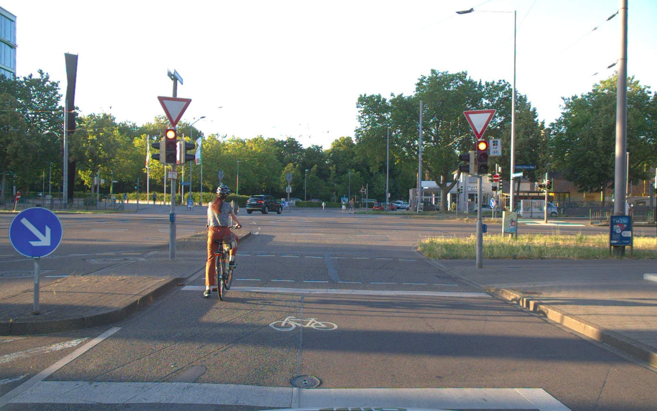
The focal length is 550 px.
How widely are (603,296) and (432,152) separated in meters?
57.2

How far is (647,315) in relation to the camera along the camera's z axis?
7.53 meters

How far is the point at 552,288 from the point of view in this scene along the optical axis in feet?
32.9

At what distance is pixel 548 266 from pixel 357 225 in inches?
684

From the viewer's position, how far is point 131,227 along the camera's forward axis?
2640 cm

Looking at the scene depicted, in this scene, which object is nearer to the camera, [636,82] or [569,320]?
[569,320]

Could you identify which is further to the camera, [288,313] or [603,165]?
[603,165]

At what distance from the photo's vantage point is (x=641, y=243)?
67.3 ft

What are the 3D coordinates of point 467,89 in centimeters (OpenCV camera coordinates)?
(1643, -1325, 6800)

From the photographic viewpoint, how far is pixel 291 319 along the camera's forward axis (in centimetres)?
750

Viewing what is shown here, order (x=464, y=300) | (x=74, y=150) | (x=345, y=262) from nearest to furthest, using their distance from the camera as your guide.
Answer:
(x=464, y=300), (x=345, y=262), (x=74, y=150)

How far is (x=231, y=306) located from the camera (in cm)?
837

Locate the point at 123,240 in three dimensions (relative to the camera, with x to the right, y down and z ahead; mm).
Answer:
(-7789, 1337, 20451)

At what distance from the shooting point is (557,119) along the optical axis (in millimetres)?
70271

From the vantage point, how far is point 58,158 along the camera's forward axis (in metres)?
68.8

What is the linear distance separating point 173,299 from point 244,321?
2.02m

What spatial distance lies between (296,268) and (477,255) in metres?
6.13

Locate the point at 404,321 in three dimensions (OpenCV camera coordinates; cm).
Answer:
(97, 155, 753)

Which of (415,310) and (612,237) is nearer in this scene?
(415,310)

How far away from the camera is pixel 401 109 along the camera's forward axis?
66.5 m

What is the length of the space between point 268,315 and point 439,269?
24.0ft

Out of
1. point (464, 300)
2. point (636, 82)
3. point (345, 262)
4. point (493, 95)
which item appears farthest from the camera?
point (636, 82)

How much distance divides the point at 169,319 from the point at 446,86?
205 feet
